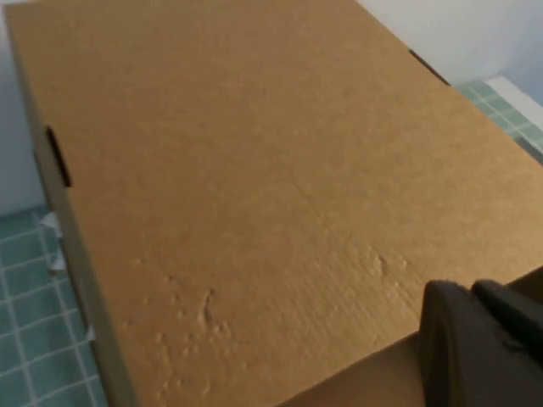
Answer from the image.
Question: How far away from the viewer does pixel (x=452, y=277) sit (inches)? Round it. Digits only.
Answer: 11

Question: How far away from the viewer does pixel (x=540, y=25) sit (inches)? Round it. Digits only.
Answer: 34

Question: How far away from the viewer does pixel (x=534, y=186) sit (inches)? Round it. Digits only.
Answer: 13

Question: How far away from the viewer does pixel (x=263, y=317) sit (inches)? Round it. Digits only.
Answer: 10

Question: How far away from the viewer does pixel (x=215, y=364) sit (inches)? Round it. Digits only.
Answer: 9

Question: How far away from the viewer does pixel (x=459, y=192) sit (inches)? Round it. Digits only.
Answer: 12

